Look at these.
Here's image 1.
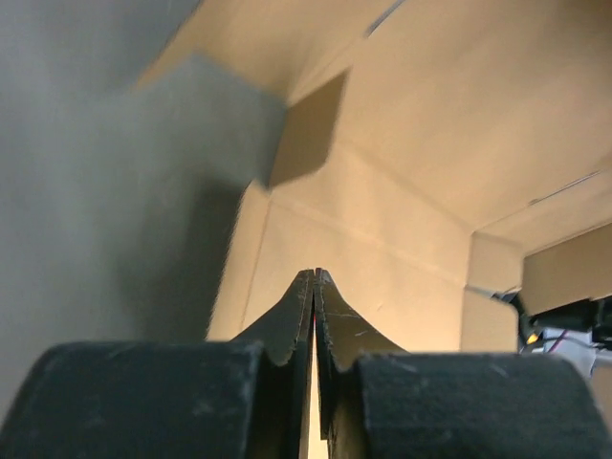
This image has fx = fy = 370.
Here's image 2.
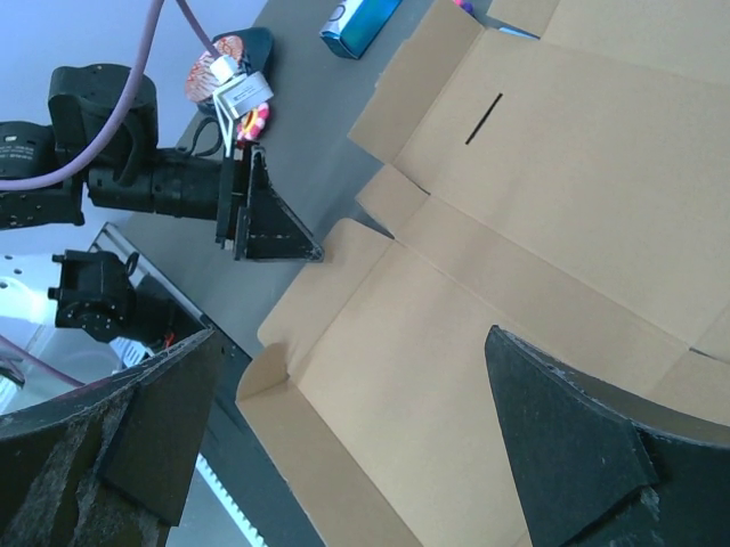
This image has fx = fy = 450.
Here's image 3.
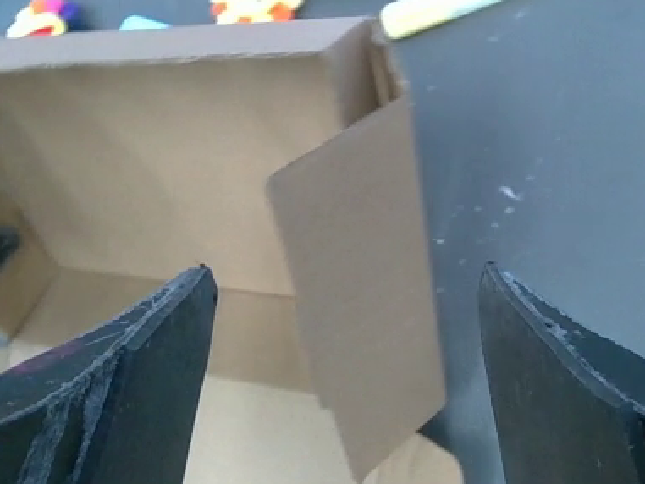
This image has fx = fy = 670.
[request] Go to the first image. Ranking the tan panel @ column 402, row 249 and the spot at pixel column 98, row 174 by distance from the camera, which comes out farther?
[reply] tan panel @ column 402, row 249
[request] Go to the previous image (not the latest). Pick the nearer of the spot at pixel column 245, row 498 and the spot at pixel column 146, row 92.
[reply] spot at pixel column 146, row 92
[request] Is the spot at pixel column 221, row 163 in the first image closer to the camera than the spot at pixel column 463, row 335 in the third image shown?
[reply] yes
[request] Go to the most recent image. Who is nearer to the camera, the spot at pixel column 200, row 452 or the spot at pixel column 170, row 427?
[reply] spot at pixel column 170, row 427
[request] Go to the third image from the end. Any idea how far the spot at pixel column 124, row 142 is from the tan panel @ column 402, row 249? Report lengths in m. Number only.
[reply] 0.216
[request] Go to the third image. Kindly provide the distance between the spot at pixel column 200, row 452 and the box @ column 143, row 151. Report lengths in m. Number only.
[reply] 0.177
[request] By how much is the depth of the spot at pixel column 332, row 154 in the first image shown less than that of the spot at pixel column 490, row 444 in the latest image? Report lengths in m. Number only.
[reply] 0.097
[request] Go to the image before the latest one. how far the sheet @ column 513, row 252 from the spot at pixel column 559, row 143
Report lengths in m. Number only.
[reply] 0.111
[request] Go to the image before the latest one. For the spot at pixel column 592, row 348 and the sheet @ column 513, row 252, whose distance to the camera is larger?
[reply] sheet @ column 513, row 252
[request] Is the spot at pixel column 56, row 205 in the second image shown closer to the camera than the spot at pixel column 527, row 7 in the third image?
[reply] yes
